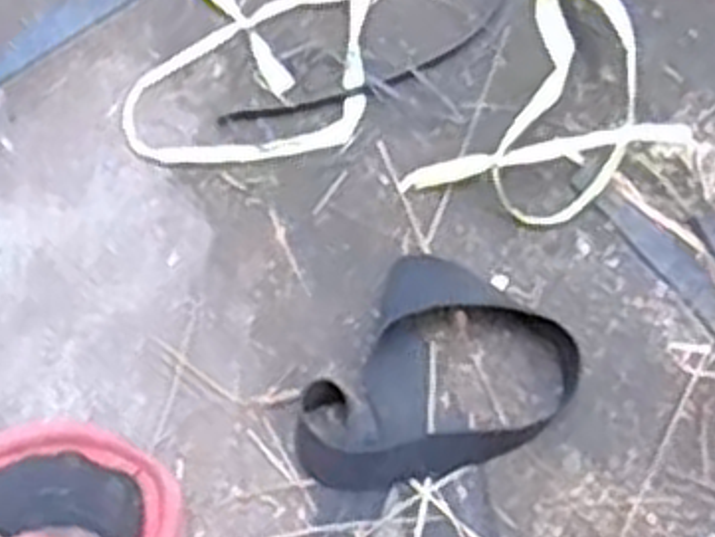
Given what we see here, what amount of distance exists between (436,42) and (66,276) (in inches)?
7.79

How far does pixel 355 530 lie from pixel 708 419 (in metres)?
0.16

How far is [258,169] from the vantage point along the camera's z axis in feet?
1.96

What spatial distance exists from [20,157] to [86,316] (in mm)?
79

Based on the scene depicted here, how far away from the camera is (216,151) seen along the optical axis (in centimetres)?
59.9

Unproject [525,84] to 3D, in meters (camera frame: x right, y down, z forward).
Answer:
(0.076, -0.083, 0.613)

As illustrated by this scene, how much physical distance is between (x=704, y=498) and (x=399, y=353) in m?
0.14

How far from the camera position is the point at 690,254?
0.61 meters

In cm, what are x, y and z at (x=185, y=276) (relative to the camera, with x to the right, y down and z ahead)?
(-7.6, 0.4, 58.9)

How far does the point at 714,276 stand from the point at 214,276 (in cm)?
22.0

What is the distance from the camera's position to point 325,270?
0.59m

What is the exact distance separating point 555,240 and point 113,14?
22.5 centimetres

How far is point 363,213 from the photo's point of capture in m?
0.59

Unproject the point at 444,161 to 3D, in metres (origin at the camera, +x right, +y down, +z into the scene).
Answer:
(0.038, -0.047, 0.598)

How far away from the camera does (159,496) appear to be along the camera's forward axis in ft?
1.80

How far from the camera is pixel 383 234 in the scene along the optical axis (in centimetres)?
59.4

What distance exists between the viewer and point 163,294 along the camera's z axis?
586 mm

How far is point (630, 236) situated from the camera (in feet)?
1.99
